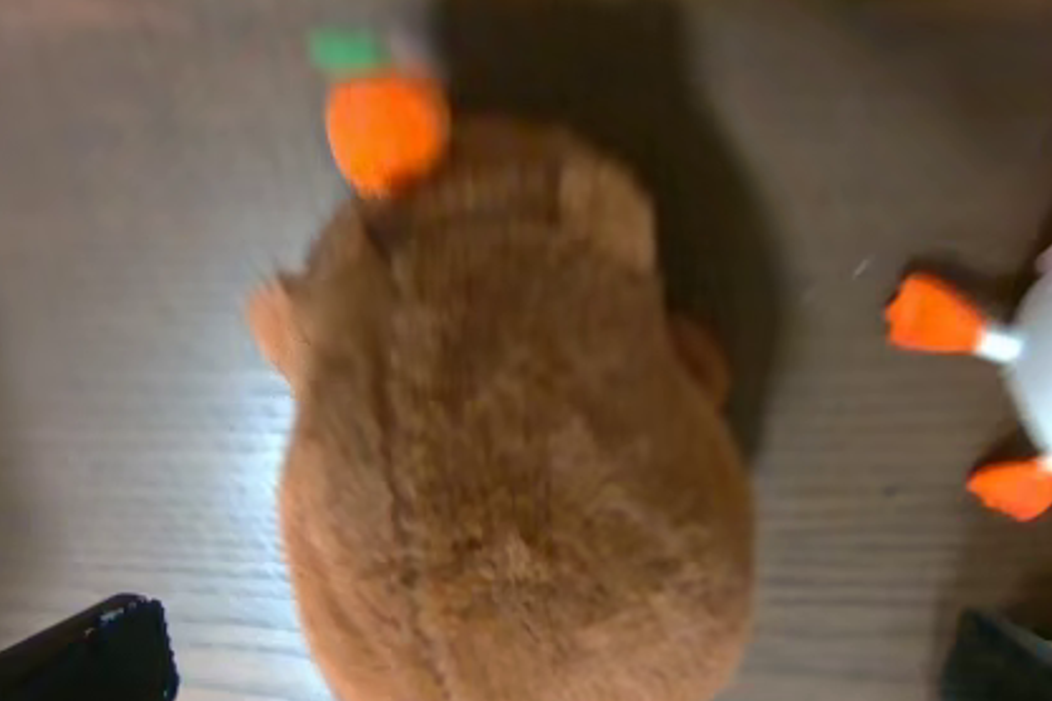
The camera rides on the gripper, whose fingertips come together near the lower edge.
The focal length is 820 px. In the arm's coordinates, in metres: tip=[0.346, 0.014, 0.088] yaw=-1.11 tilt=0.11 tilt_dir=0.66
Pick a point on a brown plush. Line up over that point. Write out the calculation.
Brown plush: at (520, 518)
Where the gripper would land: (547, 567)
Offset right in the image ≈ -0.004 m
Offset up in the image ≈ 0.006 m
Image right, in the arm's axes = (cos(yaw), sin(yaw)) = (cos(-1.11), sin(-1.11)) = (0.445, -0.896)
Image up, in the arm's axes = (-sin(yaw), cos(yaw)) = (0.896, 0.445)
Move = offset right * image right + offset up * image up = -0.004 * (0.445, -0.896) + 0.006 * (0.896, 0.445) = (0.004, 0.006) m
New position = tip + move = (0.346, 0.014) + (0.004, 0.006) = (0.350, 0.020) m
Distance to move = sqrt(0.004^2 + 0.006^2) = 0.007 m
Lined up before moving (within 0.02 m)? 0.007 < 0.02, so yes
